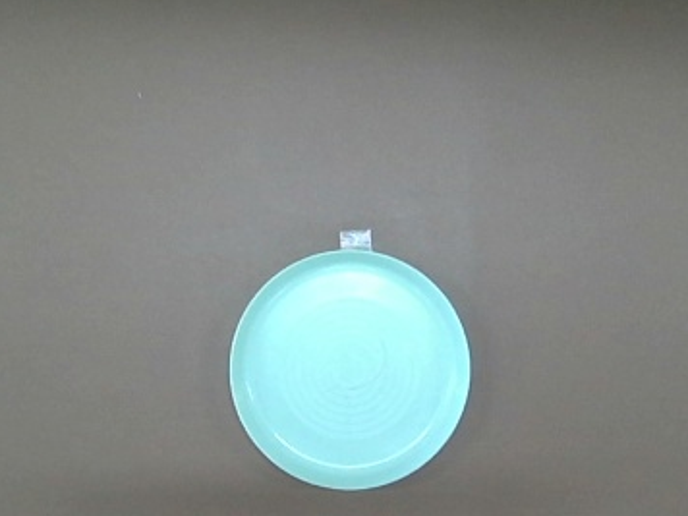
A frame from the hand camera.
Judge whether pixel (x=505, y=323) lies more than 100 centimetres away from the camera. No.
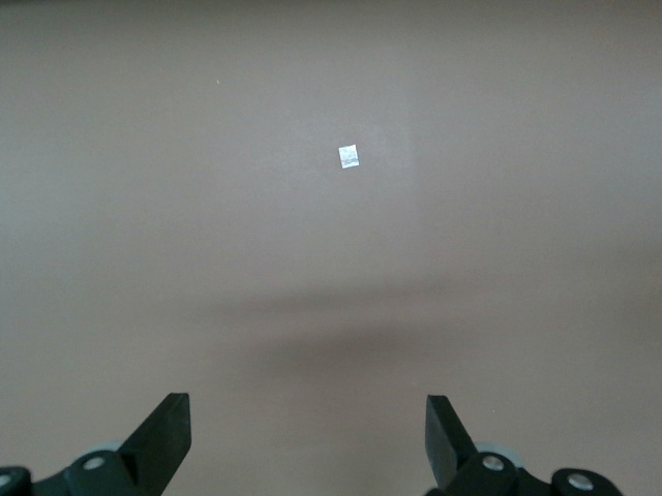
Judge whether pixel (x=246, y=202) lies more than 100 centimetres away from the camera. No.
